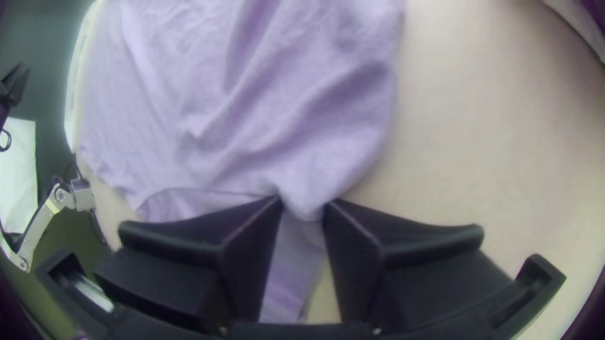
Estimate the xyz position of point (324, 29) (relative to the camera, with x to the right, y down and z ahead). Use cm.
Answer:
(1.1, -6.0, 10.3)

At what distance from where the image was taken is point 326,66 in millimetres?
104

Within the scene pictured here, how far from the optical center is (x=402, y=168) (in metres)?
0.099

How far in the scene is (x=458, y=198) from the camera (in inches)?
3.47

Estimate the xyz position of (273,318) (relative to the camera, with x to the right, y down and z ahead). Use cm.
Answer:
(-2.4, 14.3, 13.3)

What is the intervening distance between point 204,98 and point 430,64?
13.9 centimetres

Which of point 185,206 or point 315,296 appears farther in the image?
point 185,206

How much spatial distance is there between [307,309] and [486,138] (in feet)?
0.525

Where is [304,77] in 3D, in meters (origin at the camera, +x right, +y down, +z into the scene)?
(0.000, -0.035, 0.109)

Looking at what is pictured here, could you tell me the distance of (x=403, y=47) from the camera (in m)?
0.093

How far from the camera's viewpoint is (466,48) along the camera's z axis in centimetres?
8.0

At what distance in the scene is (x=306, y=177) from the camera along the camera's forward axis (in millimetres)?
109

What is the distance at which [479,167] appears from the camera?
0.083m

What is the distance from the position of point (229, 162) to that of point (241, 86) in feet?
0.154

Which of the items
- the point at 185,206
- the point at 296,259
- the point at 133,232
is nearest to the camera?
the point at 133,232

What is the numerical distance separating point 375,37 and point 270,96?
0.064 m

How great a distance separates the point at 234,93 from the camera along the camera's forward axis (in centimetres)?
12.4

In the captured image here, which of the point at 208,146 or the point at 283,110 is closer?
the point at 283,110

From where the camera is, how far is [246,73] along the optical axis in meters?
0.120

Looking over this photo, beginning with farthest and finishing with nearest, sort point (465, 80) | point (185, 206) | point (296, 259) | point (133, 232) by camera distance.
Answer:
point (185, 206), point (296, 259), point (465, 80), point (133, 232)

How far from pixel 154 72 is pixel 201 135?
10.5 centimetres

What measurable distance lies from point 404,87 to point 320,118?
0.045 meters

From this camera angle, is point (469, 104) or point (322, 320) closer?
point (469, 104)
